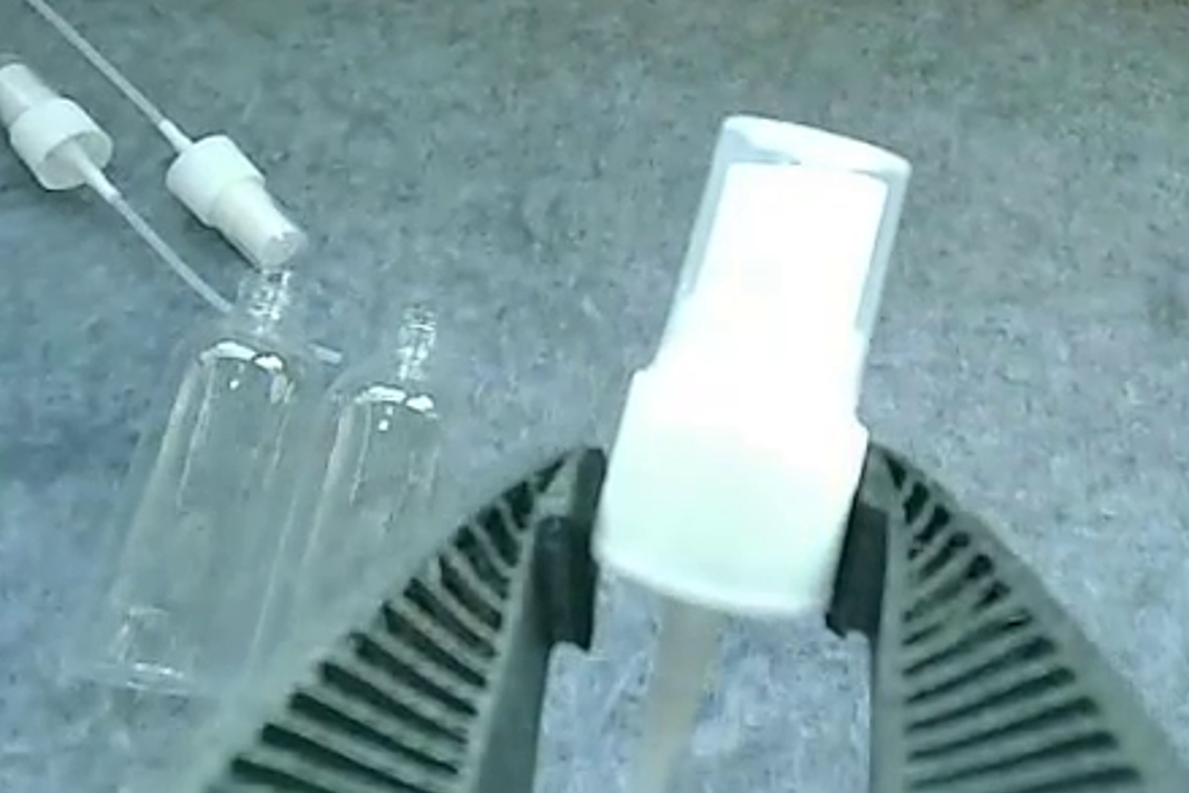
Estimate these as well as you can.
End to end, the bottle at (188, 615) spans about 11.9 centimetres.
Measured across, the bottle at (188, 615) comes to 4.5 centimetres.
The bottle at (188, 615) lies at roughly 32.0 centimetres from the camera.
